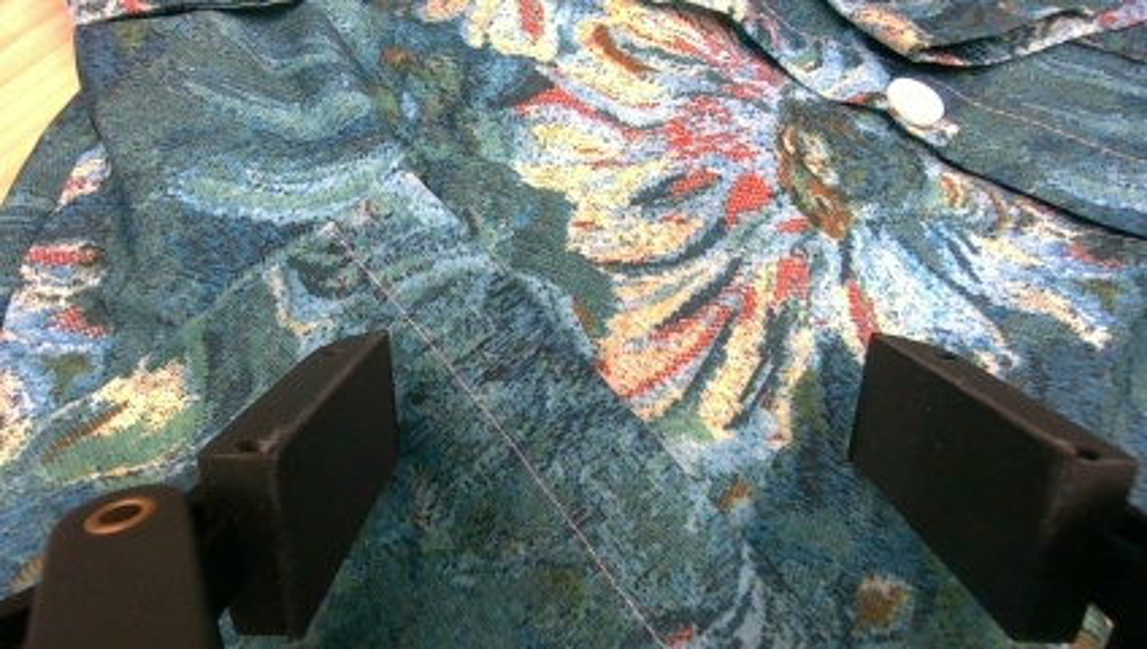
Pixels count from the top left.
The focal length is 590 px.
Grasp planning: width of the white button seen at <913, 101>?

11mm or so.

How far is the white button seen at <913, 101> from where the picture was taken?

126mm, roughly.

